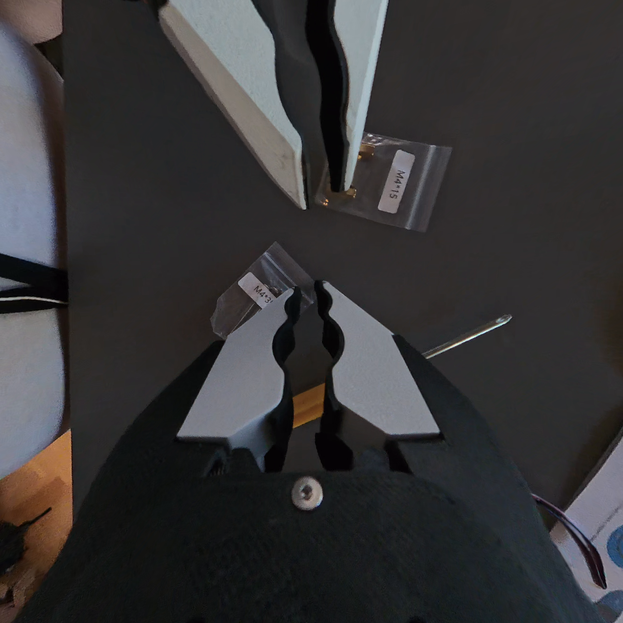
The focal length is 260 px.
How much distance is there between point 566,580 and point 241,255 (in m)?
0.161

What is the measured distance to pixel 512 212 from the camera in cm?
13.4

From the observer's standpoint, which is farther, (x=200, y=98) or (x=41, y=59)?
(x=41, y=59)

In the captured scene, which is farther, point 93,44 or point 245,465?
point 93,44

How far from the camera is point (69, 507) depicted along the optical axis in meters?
1.658

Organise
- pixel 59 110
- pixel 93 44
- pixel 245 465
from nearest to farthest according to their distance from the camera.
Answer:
pixel 245 465
pixel 93 44
pixel 59 110

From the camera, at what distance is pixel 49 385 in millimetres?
182

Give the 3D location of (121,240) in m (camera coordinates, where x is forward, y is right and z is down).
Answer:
(0.164, -0.119, -0.045)

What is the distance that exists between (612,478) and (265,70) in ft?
0.846

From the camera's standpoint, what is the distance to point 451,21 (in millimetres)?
123

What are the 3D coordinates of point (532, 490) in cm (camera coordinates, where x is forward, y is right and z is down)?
(16.0, 13.5, 11.0)

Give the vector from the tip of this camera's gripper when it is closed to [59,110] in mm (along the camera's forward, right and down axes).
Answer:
(13, -158, -114)

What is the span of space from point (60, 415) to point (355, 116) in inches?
10.70

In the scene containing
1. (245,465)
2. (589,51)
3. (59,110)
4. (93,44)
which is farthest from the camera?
(59,110)

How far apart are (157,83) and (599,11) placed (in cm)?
21.4

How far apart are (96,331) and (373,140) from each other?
0.210m

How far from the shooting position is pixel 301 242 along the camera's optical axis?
15.0 centimetres

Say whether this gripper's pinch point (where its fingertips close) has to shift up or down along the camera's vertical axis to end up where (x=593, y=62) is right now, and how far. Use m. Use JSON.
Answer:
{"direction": "up", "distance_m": 0.100}

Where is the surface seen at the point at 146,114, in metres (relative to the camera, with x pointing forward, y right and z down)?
(0.148, -0.093, -0.112)

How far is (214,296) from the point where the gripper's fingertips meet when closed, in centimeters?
6.0

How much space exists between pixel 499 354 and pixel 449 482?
12.0cm

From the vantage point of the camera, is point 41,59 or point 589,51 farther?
point 41,59

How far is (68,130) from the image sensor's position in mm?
155

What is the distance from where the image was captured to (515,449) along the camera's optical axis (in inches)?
6.13

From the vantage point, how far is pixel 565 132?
0.410 ft

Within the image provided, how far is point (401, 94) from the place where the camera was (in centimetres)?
13.1

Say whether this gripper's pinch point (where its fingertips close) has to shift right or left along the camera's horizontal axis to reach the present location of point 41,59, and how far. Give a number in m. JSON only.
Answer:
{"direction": "left", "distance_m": 0.167}
